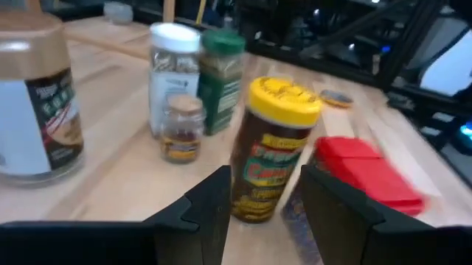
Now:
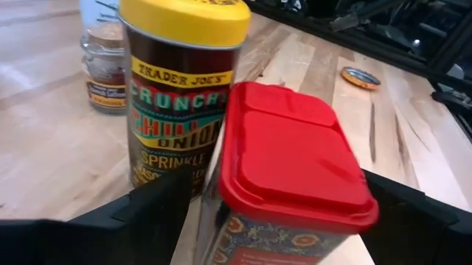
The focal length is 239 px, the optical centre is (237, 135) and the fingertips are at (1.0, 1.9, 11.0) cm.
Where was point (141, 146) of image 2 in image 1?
[250, 186]
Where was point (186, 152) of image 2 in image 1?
[282, 185]
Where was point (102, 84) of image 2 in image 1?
[180, 142]
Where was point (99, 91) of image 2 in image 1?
[177, 148]
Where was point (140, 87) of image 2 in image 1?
[266, 151]
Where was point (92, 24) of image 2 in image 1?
[163, 96]
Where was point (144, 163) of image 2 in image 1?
[251, 197]
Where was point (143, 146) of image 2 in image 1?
[254, 186]
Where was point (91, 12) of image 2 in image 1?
[161, 87]
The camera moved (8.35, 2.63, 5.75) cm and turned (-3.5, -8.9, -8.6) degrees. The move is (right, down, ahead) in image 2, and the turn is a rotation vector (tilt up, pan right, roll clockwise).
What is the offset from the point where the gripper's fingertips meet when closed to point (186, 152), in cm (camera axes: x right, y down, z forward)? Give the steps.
Match in image 1: (282, 185)
Lens distortion: small
With the camera's turn undone = (282, 185) rotated by (3.5, 8.9, 8.6) degrees = (314, 181)
Disparity in x = 314 - 186 = 128 px
Pixels from centre = 314 - 237 = 77 px
Depth = (focal length × move right - pixels from centre × move ahead) / disparity = (239 × 8.35 - 77 × 5.75) / 128 = (1995.65 - 442.75) / 128 = 1552.9 / 128 = 12.1 cm
Right of the camera = (x - centre x) × depth / focal length = (186 - 237) × 12.1 / 239 = -2.6 cm
Down from the camera = (y - centre y) × depth / focal length = (152 - 135) × 12.1 / 239 = 0.9 cm
From the fingertips = (right, down, depth) - fingertips = (-2.6, 0.9, 12.1) - (1.0, 1.9, 11.0) = (-3.6, -1.0, 1.1) cm
Would closing now pinch that exact spot? maybe
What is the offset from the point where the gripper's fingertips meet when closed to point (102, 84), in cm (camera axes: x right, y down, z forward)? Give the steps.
Match in image 1: (180, 142)
Lens distortion: small
With the camera's turn undone = (180, 142) rotated by (3.5, 8.9, 8.6) degrees = (219, 122)
Disparity in x = 219 - 102 = 117 px
Pixels from centre = 219 - 237 = -18 px
Depth = (focal length × move right - pixels from centre × move ahead) / disparity = (239 × 8.35 - (-18) × 5.75) / 117 = (1995.65 - (-103.5)) / 117 = 2099.15 / 117 = 17.9 cm
Right of the camera ≈ -10.3 cm
Down from the camera ≈ -3.8 cm
From the fingertips = (right, down, depth) - fingertips = (-10.3, -3.8, 17.9) - (1.0, 1.9, 11.0) = (-11.3, -5.7, 6.9) cm
Would closing now pinch that exact spot? no
